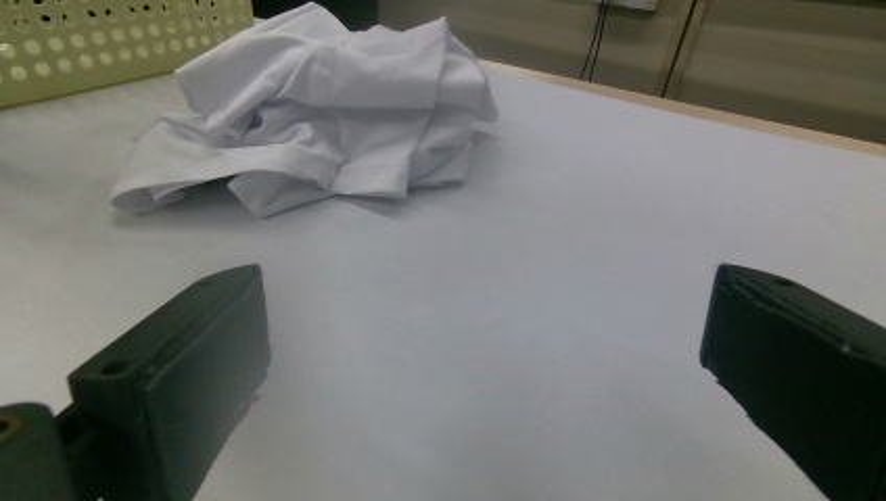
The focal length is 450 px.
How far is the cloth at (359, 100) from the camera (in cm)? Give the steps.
True span ≈ 18.1 cm
Edges: (154, 126), (488, 84)
Span in pixels = √((488 - 154)² + (126 - 84)²) = 337 px
Depth = focal length × true span / span in pixels = 450 × 18.1 / 337 = 24.2 cm
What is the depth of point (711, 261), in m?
0.221
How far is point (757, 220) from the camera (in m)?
0.252
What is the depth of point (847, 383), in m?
0.065
